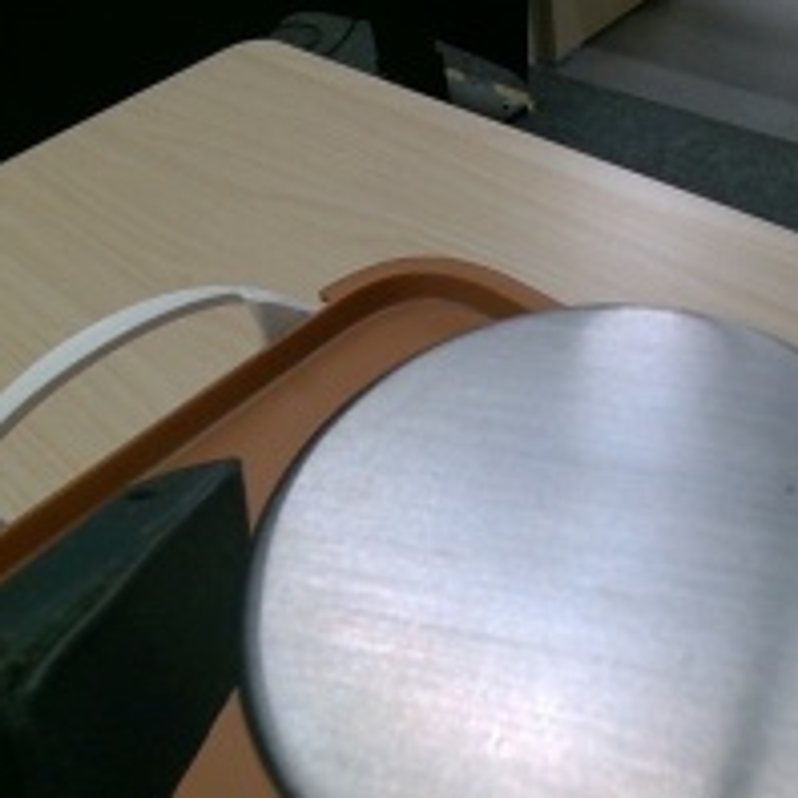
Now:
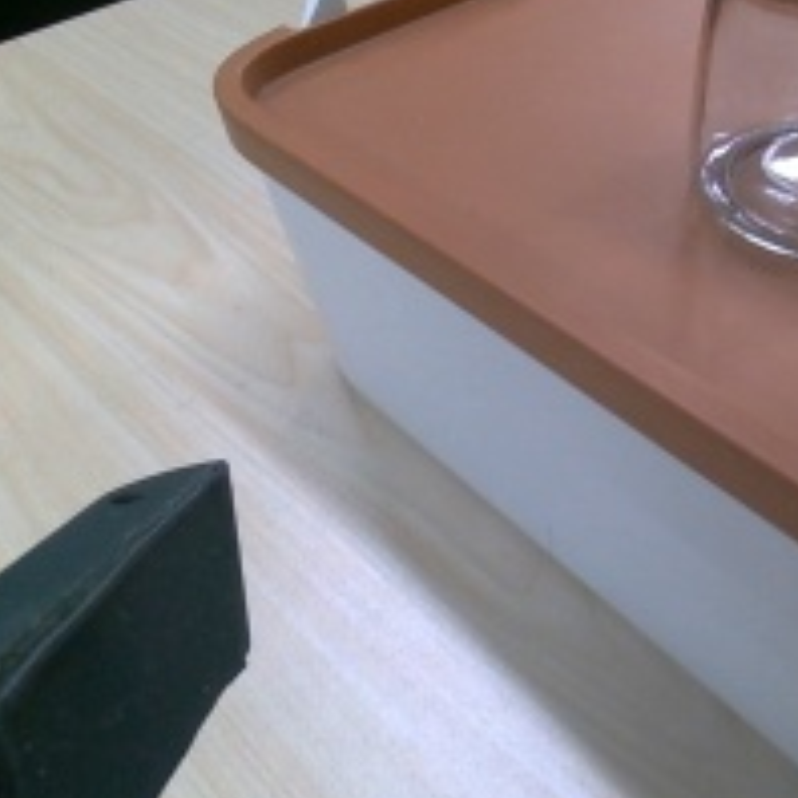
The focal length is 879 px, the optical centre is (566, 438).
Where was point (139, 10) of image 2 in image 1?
out of view
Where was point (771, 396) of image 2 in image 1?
out of view
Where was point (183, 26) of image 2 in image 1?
out of view
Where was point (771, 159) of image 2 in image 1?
out of view
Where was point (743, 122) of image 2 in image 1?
out of view
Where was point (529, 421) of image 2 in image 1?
out of view
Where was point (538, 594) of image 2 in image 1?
out of view
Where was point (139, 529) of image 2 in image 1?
on the gripper
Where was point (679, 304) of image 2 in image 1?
out of view
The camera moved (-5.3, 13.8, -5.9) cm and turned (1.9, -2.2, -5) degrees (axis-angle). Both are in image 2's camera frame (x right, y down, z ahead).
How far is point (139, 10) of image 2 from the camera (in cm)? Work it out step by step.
Same point in image 1: out of view, so can't triangulate
Depth ≈ 52.1 cm
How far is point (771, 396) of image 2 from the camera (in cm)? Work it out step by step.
Same point in image 1: out of view, so can't triangulate
Depth ≈ 15.3 cm
